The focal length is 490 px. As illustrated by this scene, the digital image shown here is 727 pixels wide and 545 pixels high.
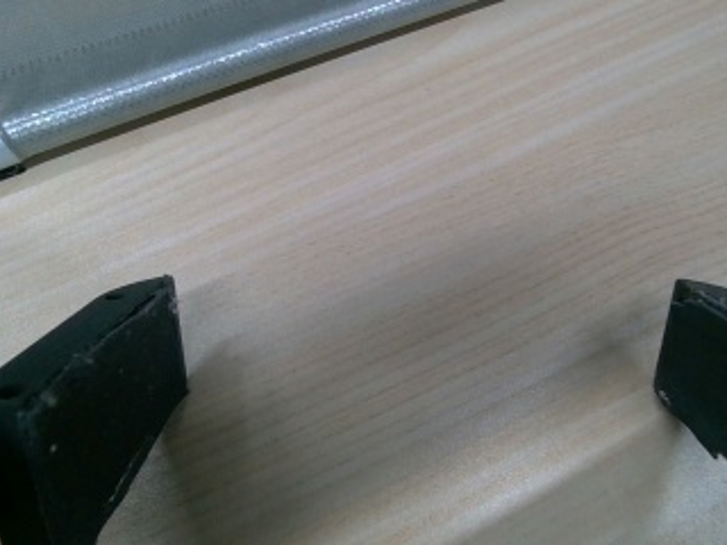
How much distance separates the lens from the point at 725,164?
0.121 meters

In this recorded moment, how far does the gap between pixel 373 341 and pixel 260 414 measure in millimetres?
27

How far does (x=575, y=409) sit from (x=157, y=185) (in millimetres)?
109

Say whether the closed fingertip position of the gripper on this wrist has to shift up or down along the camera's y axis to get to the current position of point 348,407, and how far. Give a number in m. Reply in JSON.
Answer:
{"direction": "down", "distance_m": 0.020}

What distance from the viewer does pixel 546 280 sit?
0.110 m

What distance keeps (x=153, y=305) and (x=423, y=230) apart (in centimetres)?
6.3

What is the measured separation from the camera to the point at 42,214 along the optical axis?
12.0 centimetres

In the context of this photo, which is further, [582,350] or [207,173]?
[207,173]

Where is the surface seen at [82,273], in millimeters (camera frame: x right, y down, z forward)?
(-64, 0, 113)

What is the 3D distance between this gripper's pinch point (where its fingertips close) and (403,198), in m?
0.027

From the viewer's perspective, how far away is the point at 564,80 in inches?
5.29

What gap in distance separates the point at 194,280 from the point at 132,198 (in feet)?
0.094

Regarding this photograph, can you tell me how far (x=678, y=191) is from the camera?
0.119 metres

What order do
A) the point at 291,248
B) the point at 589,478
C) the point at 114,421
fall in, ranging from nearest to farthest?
the point at 114,421
the point at 589,478
the point at 291,248

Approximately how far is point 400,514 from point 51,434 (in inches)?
2.34

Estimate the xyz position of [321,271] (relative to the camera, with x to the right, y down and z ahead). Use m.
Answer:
(-0.009, 0.000, 0.112)

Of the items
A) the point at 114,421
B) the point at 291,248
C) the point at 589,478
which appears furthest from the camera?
the point at 291,248

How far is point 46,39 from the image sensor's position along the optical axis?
138 mm

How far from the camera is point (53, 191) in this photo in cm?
12.3

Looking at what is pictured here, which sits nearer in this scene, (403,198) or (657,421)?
(657,421)

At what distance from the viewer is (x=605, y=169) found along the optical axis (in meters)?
0.122

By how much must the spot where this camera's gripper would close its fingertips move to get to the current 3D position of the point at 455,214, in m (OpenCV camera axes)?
(0.009, -0.021, 0.005)

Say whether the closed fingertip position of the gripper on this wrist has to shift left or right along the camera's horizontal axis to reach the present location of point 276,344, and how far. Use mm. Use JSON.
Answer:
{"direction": "left", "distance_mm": 31}

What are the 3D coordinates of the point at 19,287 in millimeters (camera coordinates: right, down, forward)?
(-77, 3, 112)

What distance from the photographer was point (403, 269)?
0.112m

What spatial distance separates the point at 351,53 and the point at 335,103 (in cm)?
1.9

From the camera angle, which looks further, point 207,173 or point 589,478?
point 207,173
